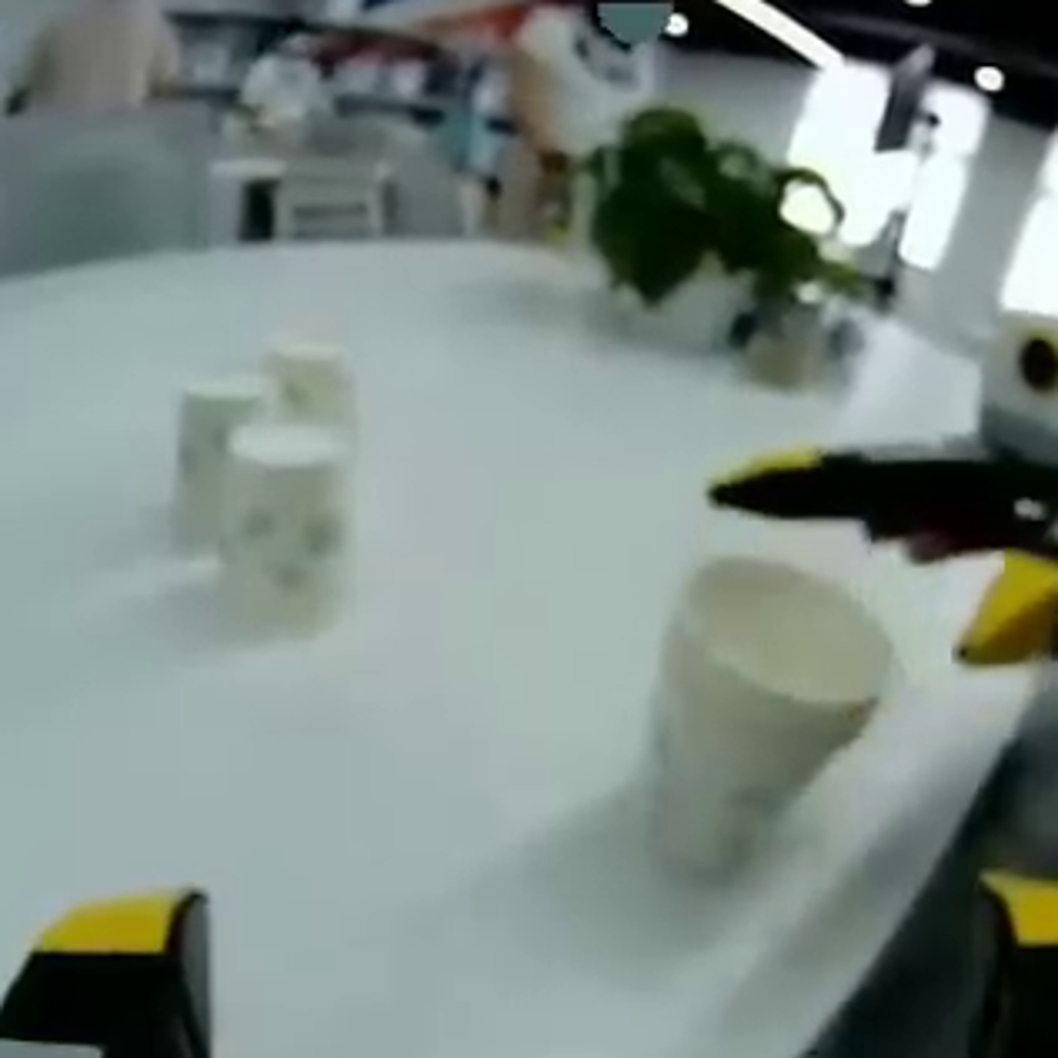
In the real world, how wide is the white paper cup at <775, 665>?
Roughly 5.8 centimeters
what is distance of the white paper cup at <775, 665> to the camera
Roughly 20.0 centimeters
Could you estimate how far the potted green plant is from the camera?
Roughly 74.0 centimeters
